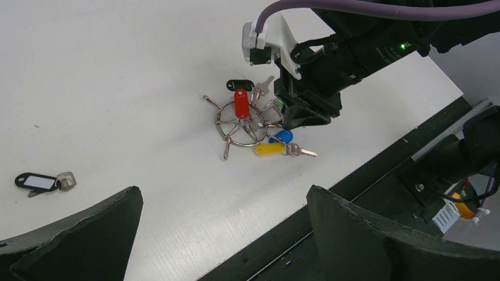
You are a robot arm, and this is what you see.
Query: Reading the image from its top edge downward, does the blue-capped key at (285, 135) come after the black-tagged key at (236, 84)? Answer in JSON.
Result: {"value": "yes"}
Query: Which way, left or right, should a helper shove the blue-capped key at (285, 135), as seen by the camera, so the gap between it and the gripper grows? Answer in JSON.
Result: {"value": "right"}
